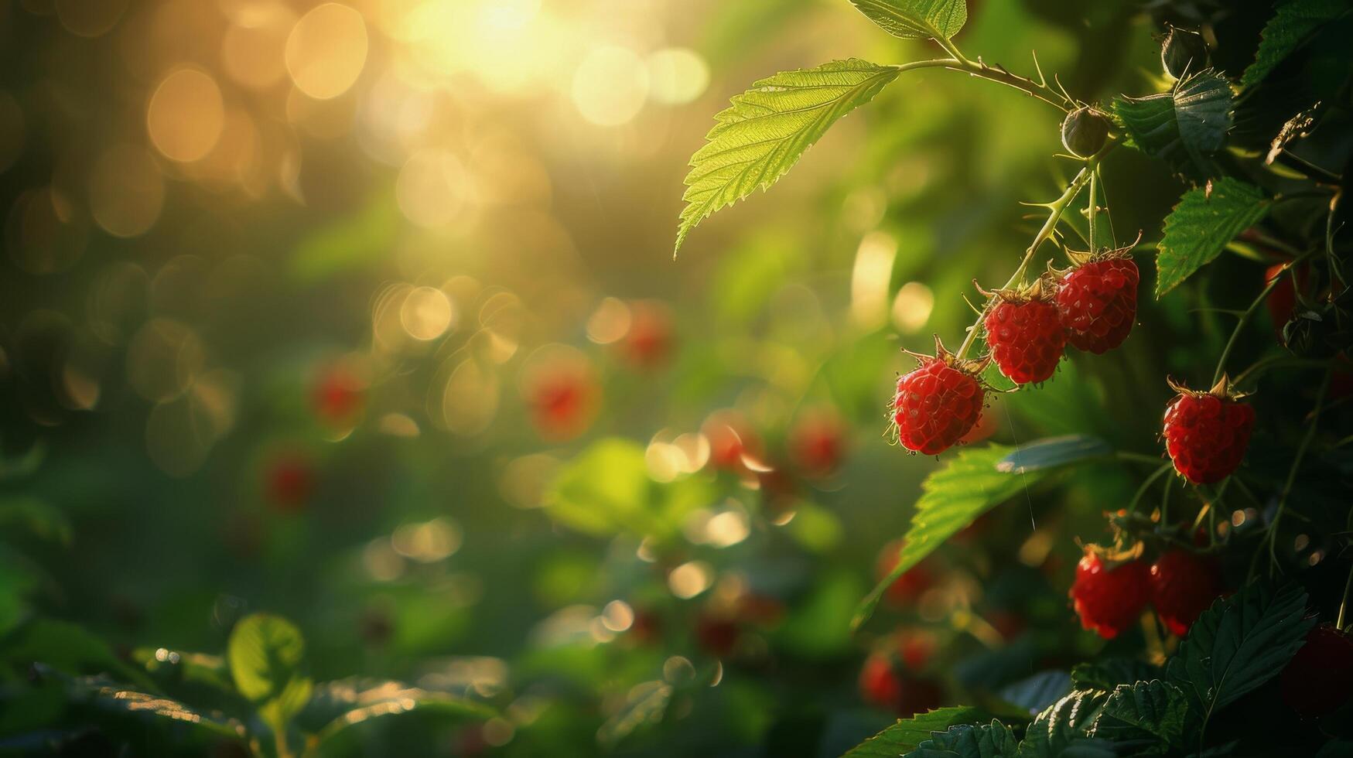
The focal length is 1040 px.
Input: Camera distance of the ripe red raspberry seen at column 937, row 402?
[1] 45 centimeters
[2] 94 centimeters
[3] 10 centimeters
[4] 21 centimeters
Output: [4]
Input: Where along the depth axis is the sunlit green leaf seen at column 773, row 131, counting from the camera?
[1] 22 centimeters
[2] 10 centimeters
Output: [1]
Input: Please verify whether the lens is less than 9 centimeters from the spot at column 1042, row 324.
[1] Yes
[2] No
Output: [2]
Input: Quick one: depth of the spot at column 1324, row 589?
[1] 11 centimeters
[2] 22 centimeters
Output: [2]
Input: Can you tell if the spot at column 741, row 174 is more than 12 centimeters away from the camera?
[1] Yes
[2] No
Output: [1]
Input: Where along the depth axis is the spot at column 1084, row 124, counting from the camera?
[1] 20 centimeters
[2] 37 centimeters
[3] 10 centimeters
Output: [1]
